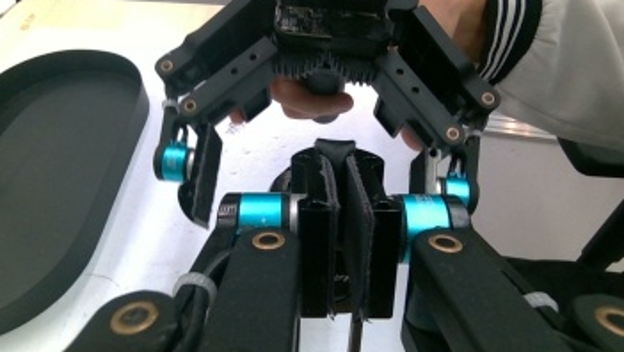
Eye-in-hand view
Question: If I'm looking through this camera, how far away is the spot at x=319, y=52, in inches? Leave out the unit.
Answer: 6.7

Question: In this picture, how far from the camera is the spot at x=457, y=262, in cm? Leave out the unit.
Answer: 6.6

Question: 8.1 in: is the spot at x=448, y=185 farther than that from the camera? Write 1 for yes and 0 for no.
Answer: 0

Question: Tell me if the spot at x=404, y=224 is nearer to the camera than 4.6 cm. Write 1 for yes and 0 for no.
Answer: 0

